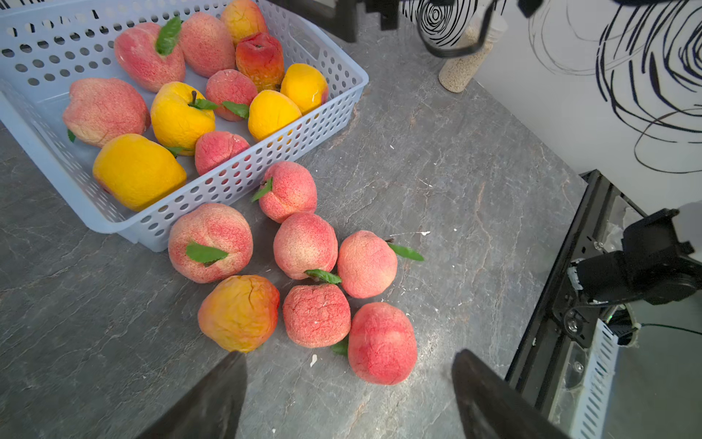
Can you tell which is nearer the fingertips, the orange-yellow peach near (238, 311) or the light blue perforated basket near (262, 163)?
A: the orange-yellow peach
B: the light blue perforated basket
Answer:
A: the orange-yellow peach
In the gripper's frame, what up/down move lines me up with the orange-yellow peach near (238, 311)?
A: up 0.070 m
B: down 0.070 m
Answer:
B: down 0.070 m
